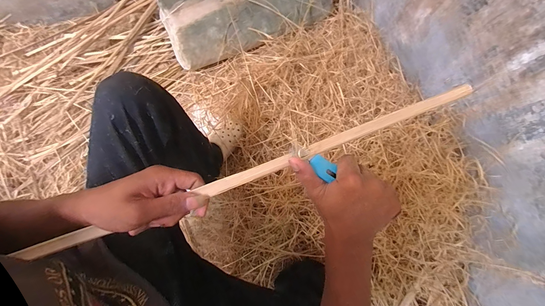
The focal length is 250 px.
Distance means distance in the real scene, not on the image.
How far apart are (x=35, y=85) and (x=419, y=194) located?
128.0 centimetres

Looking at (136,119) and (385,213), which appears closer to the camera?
(385,213)

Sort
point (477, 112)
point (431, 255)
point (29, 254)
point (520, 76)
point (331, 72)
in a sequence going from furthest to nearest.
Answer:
point (331, 72), point (431, 255), point (477, 112), point (520, 76), point (29, 254)

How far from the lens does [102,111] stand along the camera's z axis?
0.430 m

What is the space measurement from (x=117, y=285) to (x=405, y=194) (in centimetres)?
60.3

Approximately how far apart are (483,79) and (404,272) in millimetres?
531

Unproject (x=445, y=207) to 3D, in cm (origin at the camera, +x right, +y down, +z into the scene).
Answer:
(38.4, 12.2, 56.4)

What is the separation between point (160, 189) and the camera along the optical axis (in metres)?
0.269

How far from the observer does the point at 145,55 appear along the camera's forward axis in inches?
38.01

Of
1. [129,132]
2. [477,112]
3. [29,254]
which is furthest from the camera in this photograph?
[477,112]

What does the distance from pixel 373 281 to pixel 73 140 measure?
107.8cm

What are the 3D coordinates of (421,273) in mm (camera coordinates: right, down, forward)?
(406, 330, 688)

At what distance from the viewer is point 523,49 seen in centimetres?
47.3

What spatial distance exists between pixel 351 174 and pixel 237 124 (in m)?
0.623

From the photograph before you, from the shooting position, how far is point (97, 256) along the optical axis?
417 millimetres

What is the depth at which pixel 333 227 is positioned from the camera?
0.986 ft

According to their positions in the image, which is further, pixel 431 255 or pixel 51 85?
pixel 51 85

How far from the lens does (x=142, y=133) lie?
45.5 centimetres

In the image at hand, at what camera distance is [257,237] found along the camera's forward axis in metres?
0.767

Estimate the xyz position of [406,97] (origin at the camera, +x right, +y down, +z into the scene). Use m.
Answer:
(0.376, -0.155, 0.714)

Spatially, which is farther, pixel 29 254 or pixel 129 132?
pixel 129 132

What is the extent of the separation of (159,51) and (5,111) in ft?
1.912

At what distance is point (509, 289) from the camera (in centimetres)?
60.8
